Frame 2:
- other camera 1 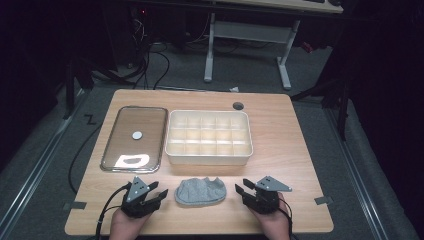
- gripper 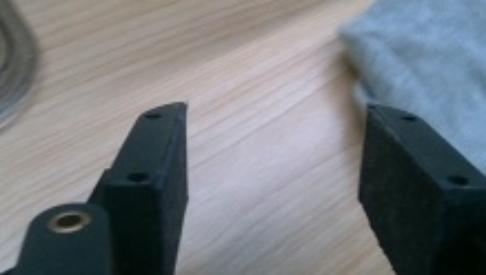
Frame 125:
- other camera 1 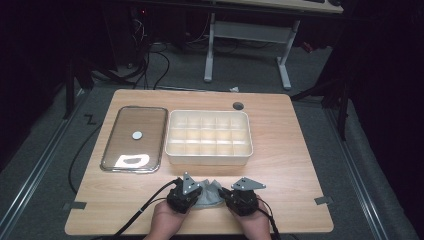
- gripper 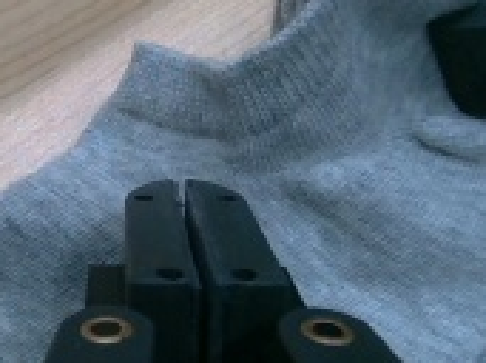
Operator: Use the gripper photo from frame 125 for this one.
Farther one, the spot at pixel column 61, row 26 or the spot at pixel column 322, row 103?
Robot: the spot at pixel column 61, row 26
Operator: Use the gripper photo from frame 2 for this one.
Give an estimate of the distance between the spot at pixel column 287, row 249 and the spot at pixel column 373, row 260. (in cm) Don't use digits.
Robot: two centimetres
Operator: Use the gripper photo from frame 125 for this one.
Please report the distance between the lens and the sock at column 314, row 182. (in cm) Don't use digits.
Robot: eleven centimetres
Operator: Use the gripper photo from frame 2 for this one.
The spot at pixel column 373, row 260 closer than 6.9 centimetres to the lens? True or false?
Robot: false
